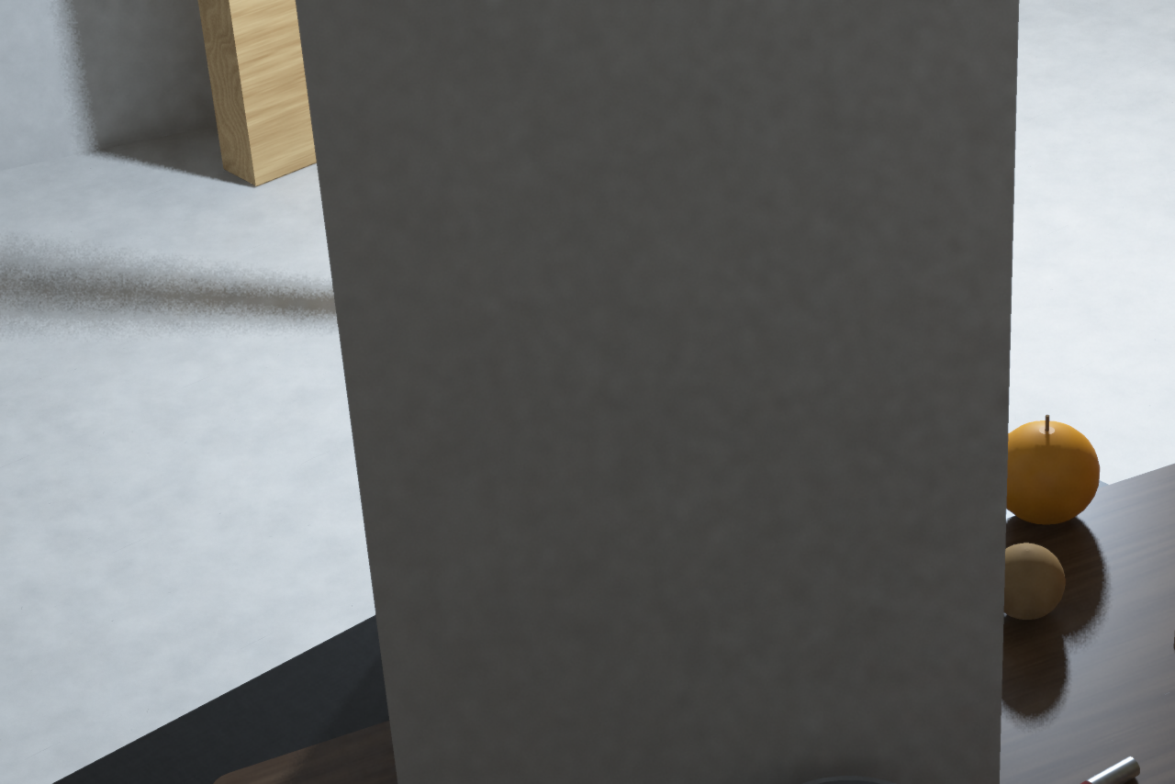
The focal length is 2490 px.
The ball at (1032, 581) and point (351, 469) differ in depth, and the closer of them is the ball at (1032, 581).
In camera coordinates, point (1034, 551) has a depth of 4.5 feet.
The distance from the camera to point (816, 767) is 3.7 feet.
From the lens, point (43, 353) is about 10.1 feet away.
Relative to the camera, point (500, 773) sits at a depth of 3.7 feet.
